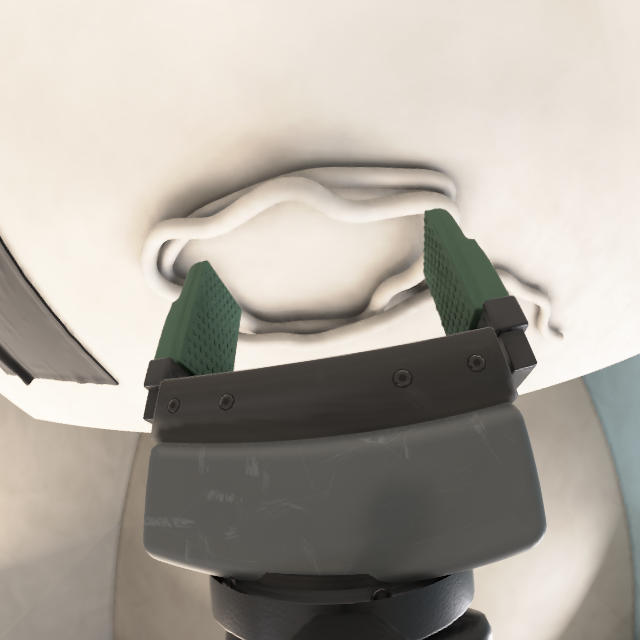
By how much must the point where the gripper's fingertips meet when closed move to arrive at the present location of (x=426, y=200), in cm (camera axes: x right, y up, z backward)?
(6.3, 4.6, -2.6)

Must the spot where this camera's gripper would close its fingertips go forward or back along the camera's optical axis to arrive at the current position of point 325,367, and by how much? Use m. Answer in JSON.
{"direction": "back", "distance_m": 0.061}

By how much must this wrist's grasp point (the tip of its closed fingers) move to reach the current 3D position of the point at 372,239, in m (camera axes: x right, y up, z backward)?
(0.038, 0.034, -0.077)

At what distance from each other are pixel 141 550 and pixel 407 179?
3027mm

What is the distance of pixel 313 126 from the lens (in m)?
0.145

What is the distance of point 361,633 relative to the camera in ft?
0.052

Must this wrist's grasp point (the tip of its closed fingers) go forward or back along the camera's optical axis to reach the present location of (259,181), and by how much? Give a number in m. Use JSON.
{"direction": "forward", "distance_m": 0.043}

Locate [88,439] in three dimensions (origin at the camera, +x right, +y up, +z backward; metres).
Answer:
(-2.034, -1.050, -1.832)

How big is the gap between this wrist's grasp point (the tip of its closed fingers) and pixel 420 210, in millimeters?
79

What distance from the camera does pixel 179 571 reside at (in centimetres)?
149.5

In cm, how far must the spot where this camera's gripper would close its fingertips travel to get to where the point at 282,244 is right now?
9.0

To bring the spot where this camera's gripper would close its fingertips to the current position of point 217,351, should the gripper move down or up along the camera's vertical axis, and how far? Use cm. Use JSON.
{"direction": "down", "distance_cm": 3.8}

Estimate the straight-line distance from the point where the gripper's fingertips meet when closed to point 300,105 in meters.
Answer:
0.099

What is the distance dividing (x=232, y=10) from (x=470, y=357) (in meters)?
0.195

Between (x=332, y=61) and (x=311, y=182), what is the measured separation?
7.5 cm

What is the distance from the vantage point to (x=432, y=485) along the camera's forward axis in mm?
46

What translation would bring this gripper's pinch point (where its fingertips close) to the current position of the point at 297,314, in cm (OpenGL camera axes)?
(-2.1, -2.0, -13.6)

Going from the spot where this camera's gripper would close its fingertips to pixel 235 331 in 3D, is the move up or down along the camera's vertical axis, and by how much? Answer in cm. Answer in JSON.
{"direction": "down", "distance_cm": 3.1}

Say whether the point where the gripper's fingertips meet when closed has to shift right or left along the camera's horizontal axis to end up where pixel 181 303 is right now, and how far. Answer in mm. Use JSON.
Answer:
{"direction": "left", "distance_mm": 55}

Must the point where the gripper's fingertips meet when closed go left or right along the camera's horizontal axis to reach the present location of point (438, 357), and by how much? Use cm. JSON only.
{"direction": "right", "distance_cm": 2.7}
